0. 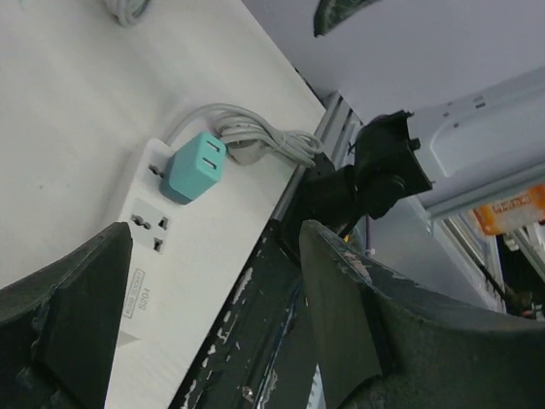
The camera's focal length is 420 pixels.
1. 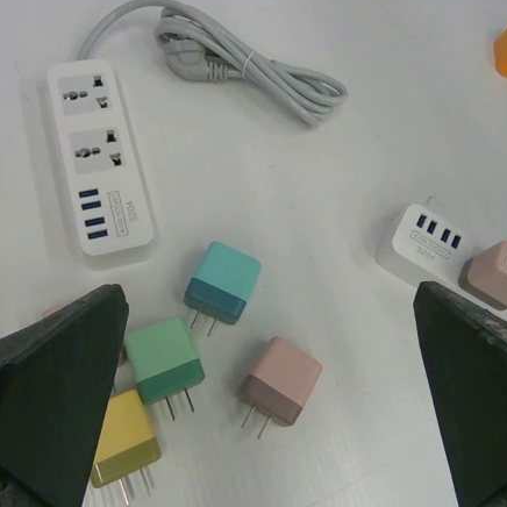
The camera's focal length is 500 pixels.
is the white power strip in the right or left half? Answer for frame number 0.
left

